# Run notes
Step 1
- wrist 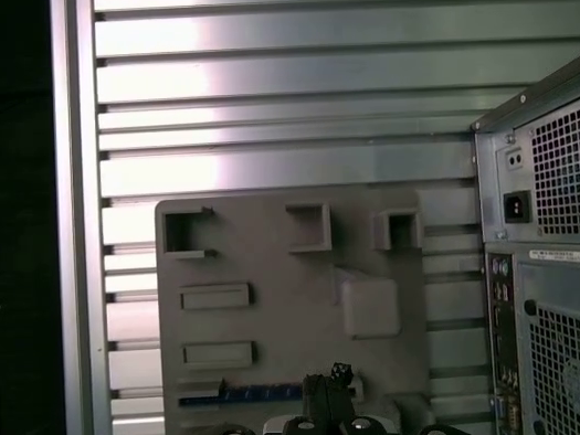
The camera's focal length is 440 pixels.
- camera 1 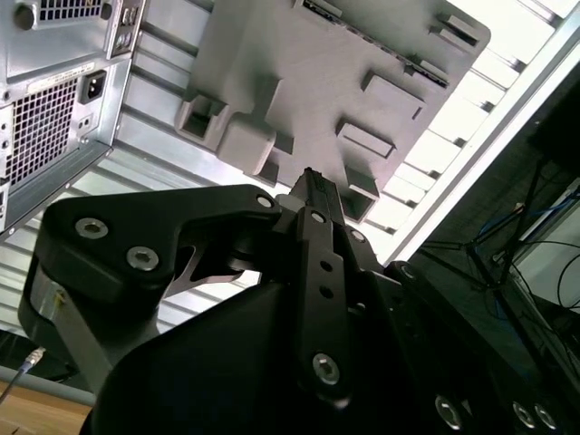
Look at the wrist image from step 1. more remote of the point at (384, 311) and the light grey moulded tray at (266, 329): light grey moulded tray at (266, 329)
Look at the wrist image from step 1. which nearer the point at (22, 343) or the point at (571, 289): point at (571, 289)
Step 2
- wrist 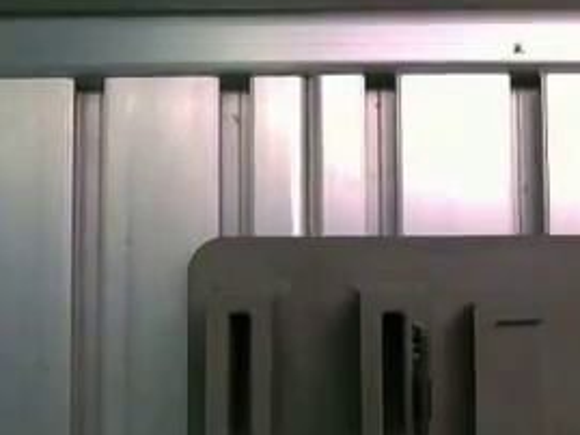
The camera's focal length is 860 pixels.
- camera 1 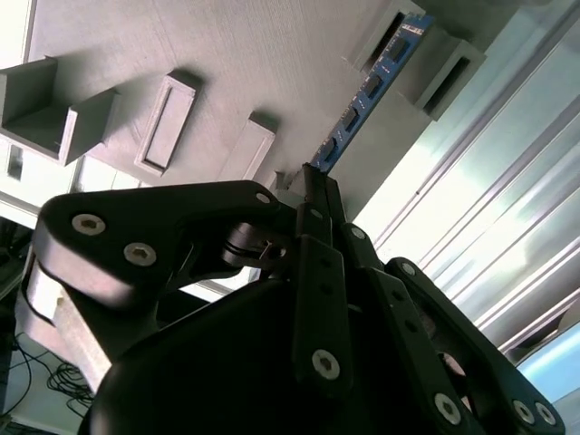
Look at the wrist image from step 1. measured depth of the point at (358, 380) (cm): 33.4
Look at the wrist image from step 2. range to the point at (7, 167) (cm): 23.3
